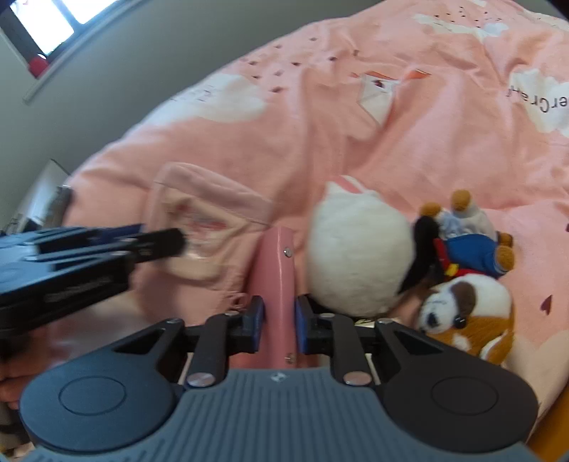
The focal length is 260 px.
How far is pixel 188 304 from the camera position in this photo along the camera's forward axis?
18.6 cm

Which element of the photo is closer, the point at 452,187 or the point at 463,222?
the point at 463,222

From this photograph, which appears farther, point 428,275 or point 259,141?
point 259,141

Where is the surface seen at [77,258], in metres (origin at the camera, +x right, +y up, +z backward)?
(-0.097, -0.009, -0.102)

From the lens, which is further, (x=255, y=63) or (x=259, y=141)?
(x=255, y=63)

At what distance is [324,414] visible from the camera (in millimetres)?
43

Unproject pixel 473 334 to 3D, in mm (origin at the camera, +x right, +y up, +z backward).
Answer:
(100, -49, -103)

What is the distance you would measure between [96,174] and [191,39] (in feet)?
3.65

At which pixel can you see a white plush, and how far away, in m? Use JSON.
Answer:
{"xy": [356, 252], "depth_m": 0.155}

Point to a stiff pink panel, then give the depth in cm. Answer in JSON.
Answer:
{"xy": [279, 270], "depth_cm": 14.5}

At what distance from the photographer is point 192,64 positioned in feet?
3.22

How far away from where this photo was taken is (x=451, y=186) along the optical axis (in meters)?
0.20

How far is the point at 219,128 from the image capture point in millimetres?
217

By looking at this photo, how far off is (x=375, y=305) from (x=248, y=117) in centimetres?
19.3

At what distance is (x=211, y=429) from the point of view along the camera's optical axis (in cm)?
3.8

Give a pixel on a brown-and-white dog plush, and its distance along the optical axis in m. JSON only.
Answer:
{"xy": [473, 309], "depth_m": 0.107}

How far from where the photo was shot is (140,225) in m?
0.19

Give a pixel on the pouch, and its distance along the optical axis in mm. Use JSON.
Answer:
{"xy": [210, 220], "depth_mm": 185}

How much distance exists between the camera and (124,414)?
39 mm

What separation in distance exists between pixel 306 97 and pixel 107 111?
1.07m

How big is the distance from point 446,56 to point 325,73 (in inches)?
8.22
